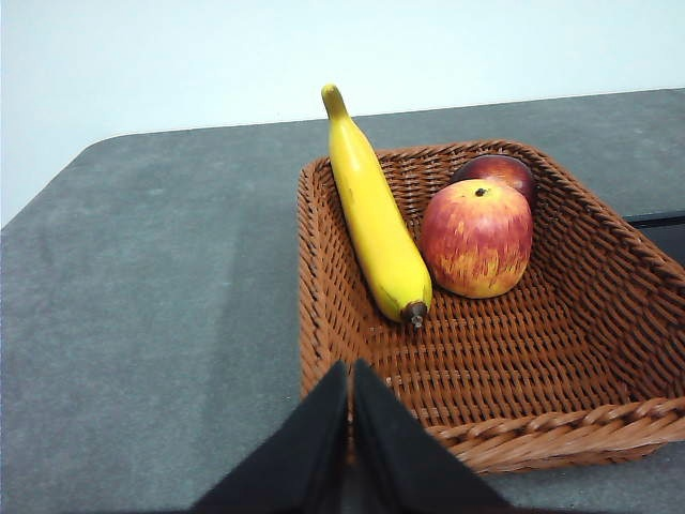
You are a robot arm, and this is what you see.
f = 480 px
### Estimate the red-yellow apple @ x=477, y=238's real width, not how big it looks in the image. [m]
0.069 meters

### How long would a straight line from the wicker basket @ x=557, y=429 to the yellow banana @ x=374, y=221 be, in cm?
17.8 centimeters

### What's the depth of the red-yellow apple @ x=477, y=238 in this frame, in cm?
28.9 centimeters

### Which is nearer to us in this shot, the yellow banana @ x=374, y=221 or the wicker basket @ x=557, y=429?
the wicker basket

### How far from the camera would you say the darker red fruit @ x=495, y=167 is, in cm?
34.5 centimeters

